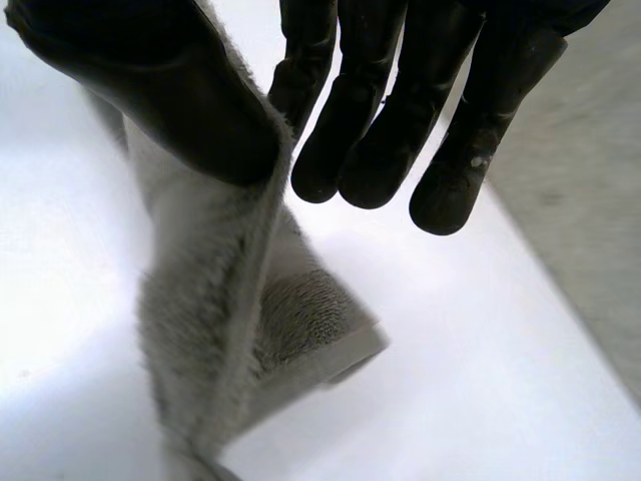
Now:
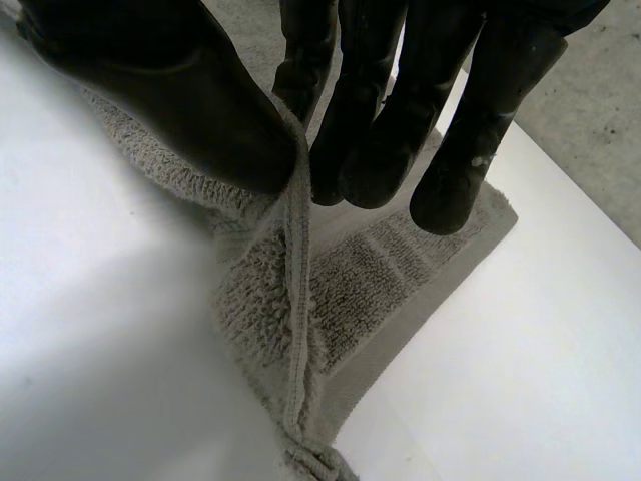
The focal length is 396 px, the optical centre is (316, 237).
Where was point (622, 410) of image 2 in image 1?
[467, 438]
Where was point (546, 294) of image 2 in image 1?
[434, 340]
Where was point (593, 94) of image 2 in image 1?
[542, 161]
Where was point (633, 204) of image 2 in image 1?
[563, 263]
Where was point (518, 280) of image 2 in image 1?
[411, 327]
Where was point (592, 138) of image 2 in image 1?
[537, 199]
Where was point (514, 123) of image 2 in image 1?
hidden
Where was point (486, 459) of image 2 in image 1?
[324, 458]
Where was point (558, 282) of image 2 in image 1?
[453, 330]
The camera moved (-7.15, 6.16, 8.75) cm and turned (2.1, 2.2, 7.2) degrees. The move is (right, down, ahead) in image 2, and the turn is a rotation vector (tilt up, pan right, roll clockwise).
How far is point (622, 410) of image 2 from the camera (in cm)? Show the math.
In image 1: (467, 438)
Lens distortion: small
With the camera's turn undone = (467, 438) rotated by (-2.1, -2.2, -7.2) degrees = (477, 434)
Shift in x = 477 - 622 = -145 px
Pixels from centre = 477 - 316 = 161 px
Depth = (focal length * move right - pixels from centre * move ahead) / shift = (396 * (-7.15) - 161 * 8.75) / (-145) = (-2831.4 - 1408.75) / (-145) = -4240.15 / (-145) = 29.2 cm
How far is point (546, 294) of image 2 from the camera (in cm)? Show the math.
In image 1: (434, 340)
Lens distortion: small
With the camera's turn undone = (434, 340) rotated by (-2.1, -2.2, -7.2) degrees = (432, 340)
Shift in x = 432 - 546 = -114 px
Pixels from centre = 432 - 316 = 116 px
Depth = (focal length * move right - pixels from centre * move ahead) / shift = (396 * (-7.15) - 116 * 8.75) / (-114) = (-2831.4 - 1015) / (-114) = -3846.4 / (-114) = 33.7 cm
